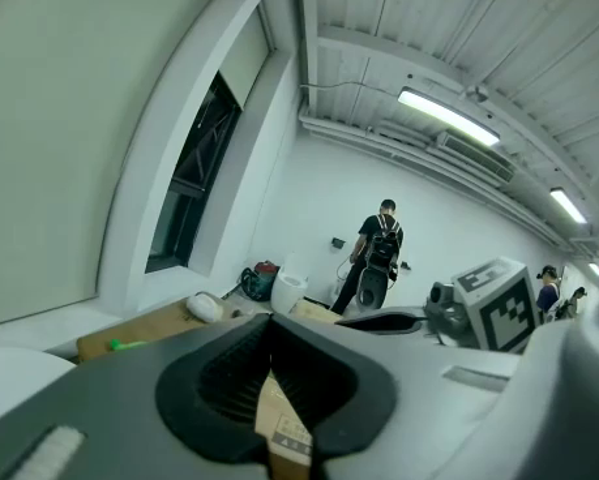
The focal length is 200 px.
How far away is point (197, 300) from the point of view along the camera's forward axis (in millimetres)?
834

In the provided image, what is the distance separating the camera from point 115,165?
21.46 inches

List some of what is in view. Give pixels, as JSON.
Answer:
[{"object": "person", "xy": [381, 256]}]

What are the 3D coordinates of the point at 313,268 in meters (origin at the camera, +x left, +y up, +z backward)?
(-0.220, -0.428, -3.002)

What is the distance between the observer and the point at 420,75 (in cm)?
127.9

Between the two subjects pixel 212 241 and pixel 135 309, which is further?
pixel 212 241

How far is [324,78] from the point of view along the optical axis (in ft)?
6.403

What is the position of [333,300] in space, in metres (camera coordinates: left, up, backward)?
(-0.475, -0.841, -2.700)

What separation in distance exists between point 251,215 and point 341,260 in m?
1.607

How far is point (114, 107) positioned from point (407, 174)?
3.508 meters

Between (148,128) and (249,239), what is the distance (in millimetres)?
1803

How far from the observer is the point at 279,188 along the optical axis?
113.66 inches

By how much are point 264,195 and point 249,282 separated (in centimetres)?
124.1

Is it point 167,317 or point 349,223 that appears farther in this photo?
point 349,223

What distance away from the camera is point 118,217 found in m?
0.616

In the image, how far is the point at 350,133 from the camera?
2441 millimetres

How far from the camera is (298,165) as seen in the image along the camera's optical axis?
9.384ft

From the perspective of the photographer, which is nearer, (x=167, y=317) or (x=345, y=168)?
(x=167, y=317)
